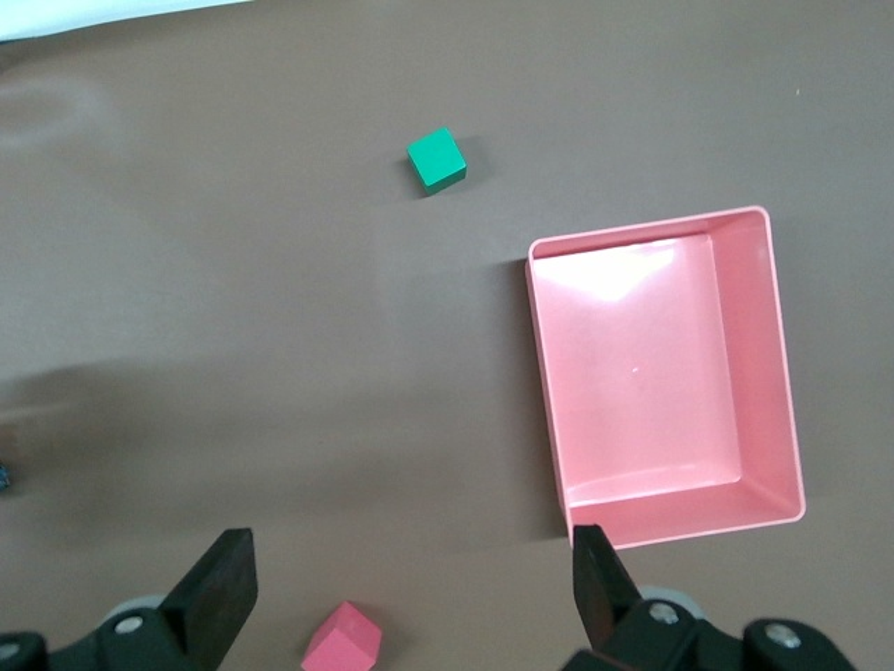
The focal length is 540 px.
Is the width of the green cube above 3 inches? no
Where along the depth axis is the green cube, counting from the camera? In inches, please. 22.9 inches
